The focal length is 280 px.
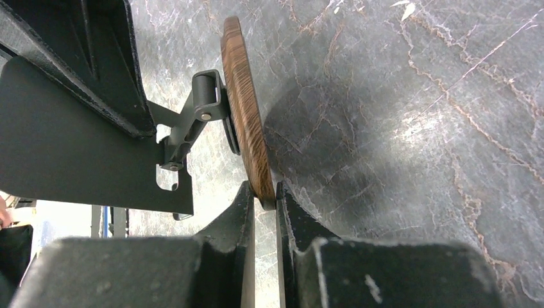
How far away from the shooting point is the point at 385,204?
5.04 inches

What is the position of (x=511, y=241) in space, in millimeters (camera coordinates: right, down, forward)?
(85, 31, 97)

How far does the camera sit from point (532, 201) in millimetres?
95

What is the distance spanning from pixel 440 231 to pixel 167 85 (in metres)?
0.28

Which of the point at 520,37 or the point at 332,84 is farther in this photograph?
the point at 332,84

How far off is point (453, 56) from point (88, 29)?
0.17 meters

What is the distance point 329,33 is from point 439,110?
0.08m

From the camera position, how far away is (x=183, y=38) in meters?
0.28

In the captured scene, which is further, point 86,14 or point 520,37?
point 86,14

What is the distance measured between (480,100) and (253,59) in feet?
0.47

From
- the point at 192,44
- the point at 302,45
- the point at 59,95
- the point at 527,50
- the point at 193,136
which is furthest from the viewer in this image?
the point at 192,44

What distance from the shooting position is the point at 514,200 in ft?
0.32

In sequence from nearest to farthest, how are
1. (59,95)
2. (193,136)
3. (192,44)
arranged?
1. (59,95)
2. (193,136)
3. (192,44)

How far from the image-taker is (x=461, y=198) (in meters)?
0.11

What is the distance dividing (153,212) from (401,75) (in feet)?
0.84

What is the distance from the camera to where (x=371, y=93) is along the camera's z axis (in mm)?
140

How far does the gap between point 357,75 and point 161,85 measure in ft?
0.77

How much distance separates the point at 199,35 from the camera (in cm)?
26.4

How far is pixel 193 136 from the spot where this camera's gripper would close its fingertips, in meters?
0.05

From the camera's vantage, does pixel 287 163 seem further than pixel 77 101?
Yes

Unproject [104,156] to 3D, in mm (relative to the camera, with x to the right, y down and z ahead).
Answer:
(-79, 1, 131)

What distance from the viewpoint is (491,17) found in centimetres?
10.9

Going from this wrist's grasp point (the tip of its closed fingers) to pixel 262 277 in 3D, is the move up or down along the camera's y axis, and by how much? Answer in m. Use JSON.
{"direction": "down", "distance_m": 0.021}

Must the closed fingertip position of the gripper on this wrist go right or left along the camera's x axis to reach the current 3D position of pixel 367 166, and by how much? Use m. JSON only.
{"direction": "right", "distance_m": 0.049}

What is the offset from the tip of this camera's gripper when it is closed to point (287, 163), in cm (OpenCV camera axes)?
(1.2, -1.2, 2.1)

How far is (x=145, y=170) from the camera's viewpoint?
14.5cm

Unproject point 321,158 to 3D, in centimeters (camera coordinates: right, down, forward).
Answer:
(2.8, 0.2, 15.5)
